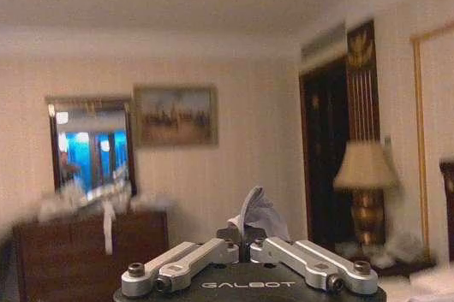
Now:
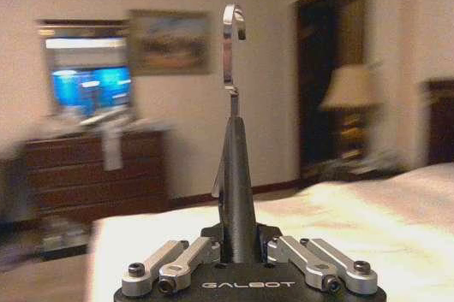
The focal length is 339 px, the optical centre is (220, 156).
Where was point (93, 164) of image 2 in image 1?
[88, 247]
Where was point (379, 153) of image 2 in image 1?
[399, 242]
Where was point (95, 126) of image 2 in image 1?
[92, 205]
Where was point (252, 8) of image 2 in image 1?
[257, 82]
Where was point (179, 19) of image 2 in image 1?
[184, 94]
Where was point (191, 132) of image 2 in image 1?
[195, 207]
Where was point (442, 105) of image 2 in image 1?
out of view
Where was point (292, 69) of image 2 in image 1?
[301, 140]
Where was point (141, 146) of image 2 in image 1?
[139, 226]
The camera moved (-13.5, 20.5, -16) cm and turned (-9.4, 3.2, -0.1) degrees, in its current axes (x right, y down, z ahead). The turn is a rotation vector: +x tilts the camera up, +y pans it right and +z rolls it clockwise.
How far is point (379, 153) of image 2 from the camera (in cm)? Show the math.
Match in image 1: (399, 242)
Lens distortion: small
With the camera's turn undone = (399, 242) rotated by (9.4, -3.2, 0.1) degrees = (371, 183)
Parallax in y = 183 − 153 = 30 px
Pixels from centre = 183 − 156 = 27 px
Depth = (focal length × move down − pixels from centre × move ahead) ÷ parallax = (339 × 20.5 − 27 × (-16)) ÷ 30 = (6949.5 − (-432)) ÷ 30 = 7381.5 ÷ 30 = 246.1 cm
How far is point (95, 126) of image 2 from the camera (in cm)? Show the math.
Match in image 1: (92, 205)
Lens distortion: small
With the camera's turn undone = (92, 205) rotated by (9.4, -3.2, 0.1) degrees = (71, 149)
Parallax in x = 71 − 95 = -24 px
Pixels from centre = 71 − 220 = -149 px
Depth = (focal length × move right − pixels from centre × move ahead) ÷ parallax = (339 × (-13.5) − (-149) × (-16)) ÷ (-24) = (-4576.5 − 2384) ÷ (-24) = -6960.5 ÷ (-24) = 290.0 cm
